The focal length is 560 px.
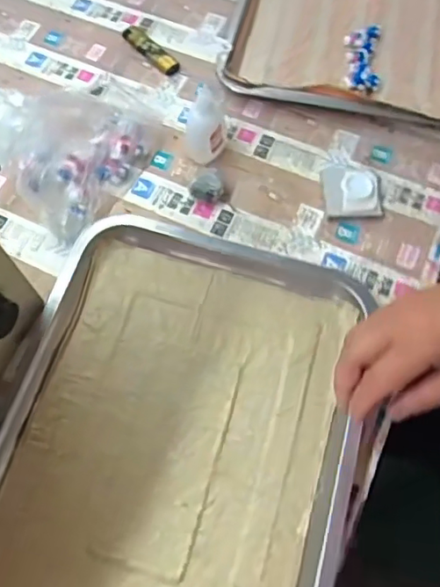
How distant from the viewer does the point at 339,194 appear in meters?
0.507

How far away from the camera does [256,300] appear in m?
0.483

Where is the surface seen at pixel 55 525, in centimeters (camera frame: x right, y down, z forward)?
(-11.8, 16.5, 41.9)

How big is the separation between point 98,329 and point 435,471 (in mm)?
470

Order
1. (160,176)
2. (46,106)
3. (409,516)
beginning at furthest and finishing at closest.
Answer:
1. (409,516)
2. (160,176)
3. (46,106)

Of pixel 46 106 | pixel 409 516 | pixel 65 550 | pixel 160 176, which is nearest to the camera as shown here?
pixel 65 550

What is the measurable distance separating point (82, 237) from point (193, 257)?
9.9 cm

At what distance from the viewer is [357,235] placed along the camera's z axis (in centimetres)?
50.6

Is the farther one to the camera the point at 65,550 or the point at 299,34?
the point at 299,34

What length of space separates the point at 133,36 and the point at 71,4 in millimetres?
94

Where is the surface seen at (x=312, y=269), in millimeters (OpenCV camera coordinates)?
(76, -21, 474)

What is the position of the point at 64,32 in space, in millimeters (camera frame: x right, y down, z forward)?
(-170, -286, 589)

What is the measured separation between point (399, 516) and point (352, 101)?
0.508 m

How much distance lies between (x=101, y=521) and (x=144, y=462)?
0.049 m

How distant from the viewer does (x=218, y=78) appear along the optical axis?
0.547 m

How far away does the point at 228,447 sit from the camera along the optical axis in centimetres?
43.8

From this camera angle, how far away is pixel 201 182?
50.9cm

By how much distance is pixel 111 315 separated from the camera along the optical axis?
47.6 centimetres

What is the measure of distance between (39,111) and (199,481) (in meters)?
0.323

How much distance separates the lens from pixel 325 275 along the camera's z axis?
473 millimetres

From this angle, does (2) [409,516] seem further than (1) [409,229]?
Yes

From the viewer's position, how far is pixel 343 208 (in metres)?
0.504

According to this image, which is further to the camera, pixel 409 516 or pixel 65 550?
pixel 409 516
